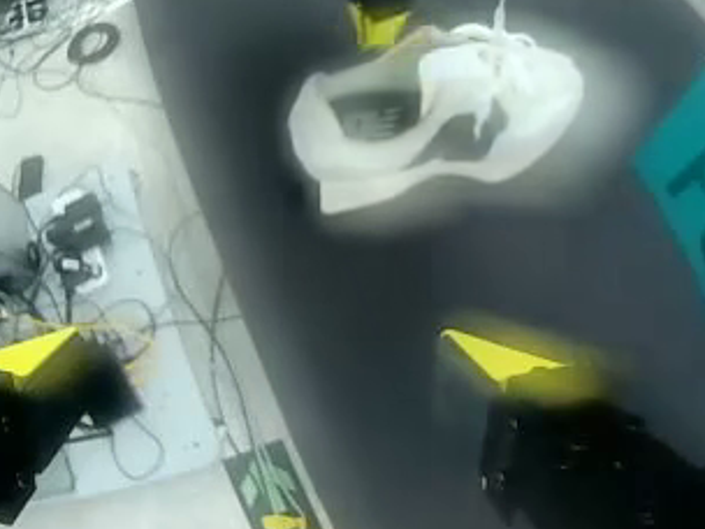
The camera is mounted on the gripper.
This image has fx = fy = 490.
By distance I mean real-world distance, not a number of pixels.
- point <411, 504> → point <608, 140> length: 38.3 cm
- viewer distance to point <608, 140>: 44.6 cm
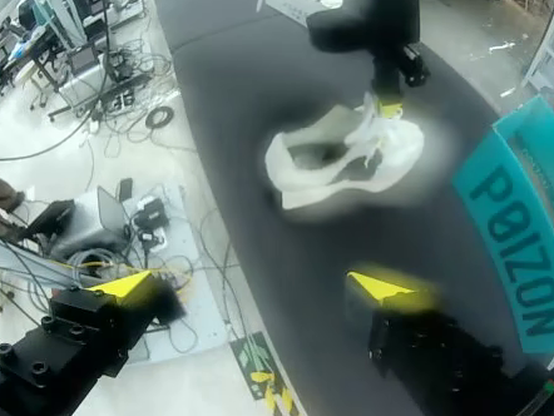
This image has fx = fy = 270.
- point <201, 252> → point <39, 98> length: 275.4 cm
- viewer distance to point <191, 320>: 96.0 cm
